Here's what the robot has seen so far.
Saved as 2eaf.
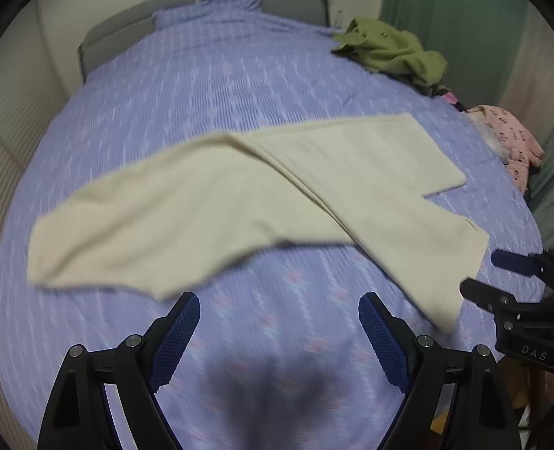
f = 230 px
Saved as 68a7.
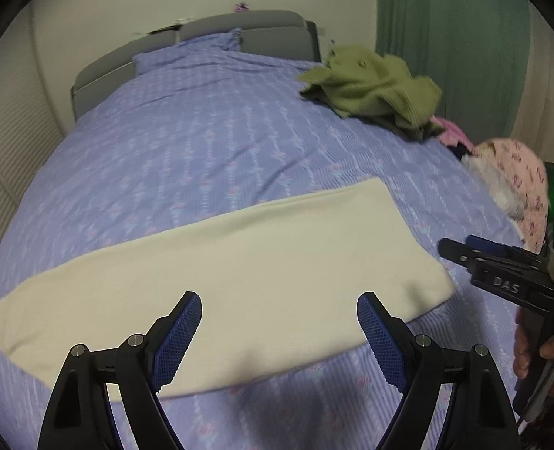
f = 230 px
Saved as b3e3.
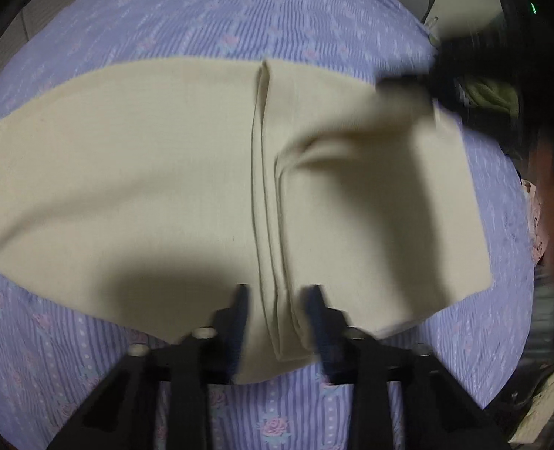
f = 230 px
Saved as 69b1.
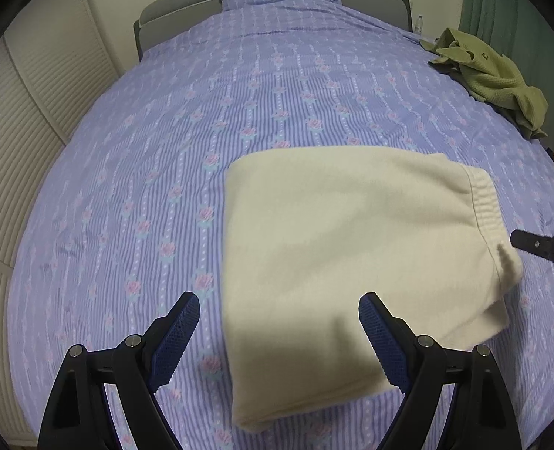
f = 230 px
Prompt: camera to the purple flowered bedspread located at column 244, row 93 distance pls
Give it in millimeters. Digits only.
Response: 387

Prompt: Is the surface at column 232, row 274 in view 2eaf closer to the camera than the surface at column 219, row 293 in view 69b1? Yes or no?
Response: No

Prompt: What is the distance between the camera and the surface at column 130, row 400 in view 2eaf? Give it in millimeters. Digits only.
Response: 41

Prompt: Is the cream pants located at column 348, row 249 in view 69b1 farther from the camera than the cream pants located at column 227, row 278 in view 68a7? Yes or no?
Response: No

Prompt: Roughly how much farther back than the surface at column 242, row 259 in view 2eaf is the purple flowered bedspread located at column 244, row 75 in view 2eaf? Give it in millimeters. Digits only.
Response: 246

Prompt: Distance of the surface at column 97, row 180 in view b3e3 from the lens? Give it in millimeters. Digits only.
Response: 126

